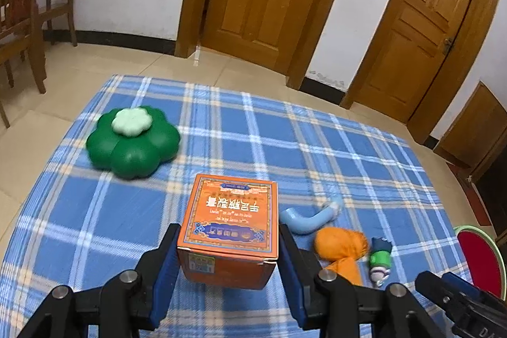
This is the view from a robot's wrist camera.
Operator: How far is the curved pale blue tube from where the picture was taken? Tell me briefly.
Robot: Looks like 0.201 meters.
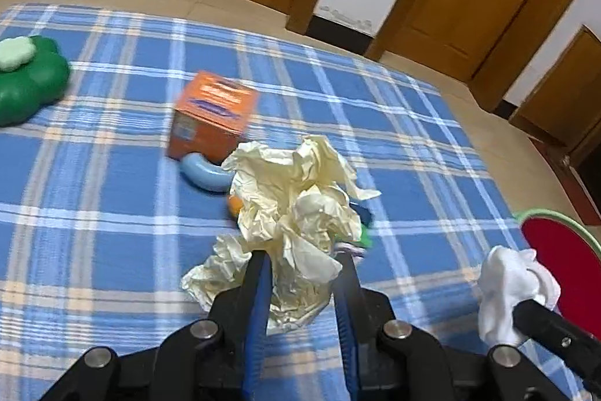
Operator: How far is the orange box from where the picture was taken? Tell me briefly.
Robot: Looks like 0.208 meters.
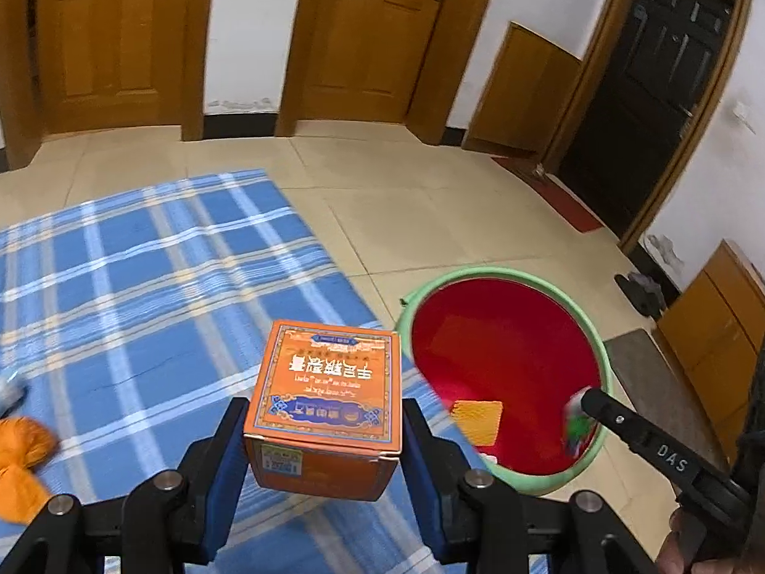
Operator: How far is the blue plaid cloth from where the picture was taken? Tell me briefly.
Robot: Looks like 0.254 meters.
